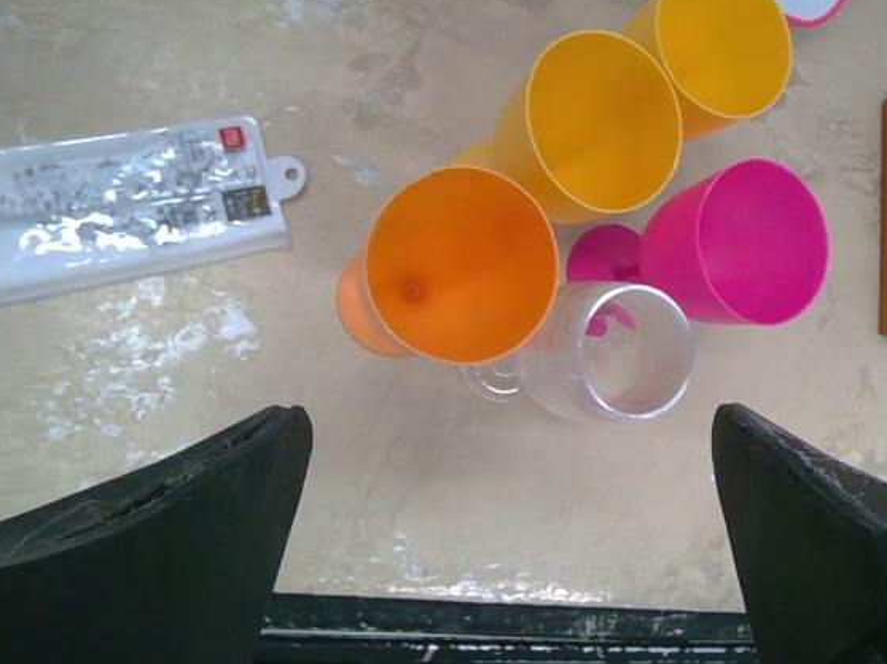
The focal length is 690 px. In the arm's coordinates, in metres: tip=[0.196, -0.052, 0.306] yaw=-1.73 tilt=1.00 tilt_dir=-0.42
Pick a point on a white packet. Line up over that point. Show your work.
White packet: pixel (43, 220)
Spot straight below the gripper: (347, 396)
Gap right in the image ≈ -0.163 m
Gap up in the image ≈ 0.094 m
Image right, in the arm's axes = (cos(yaw), sin(yaw)) = (cos(-1.73), sin(-1.73)) = (-0.159, -0.987)
Image up, in the arm's axes = (-sin(yaw), cos(yaw)) = (0.987, -0.159)
Move = gap right × image right + gap up × image up = -0.163 × (-0.159, -0.987) + 0.094 × (0.987, -0.159) = (0.119, 0.146) m
Goal = tip + move = (0.196, -0.052) + (0.119, 0.146) = (0.315, 0.094) m
Distance to move = √(0.119² + 0.146²) = 0.188 m
Lined up before moving (within 0.02 m)? 0.188 ≥ 0.02, so no
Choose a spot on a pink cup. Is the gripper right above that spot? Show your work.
Pink cup: pixel (728, 252)
Spot straight below the gripper: (347, 396)
Gap right in the image ≈ 0.210 m
Gap up in the image ≈ 0.087 m
Image right, in the arm's axes = (cos(yaw), sin(yaw)) = (cos(-1.73), sin(-1.73)) = (-0.159, -0.987)
Image up, in the arm's axes = (-sin(yaw), cos(yaw)) = (0.987, -0.159)
Move = gap right × image right + gap up × image up = 0.210 × (-0.159, -0.987) + 0.087 × (0.987, -0.159) = (0.052, -0.221) m
Goal = tip + move = (0.196, -0.052) + (0.052, -0.221) = (0.248, -0.273) m
Distance to move = √(0.052² + (-0.221)²) = 0.227 m
Lined up (within 0.02 m)? 0.227 ≥ 0.02, so no
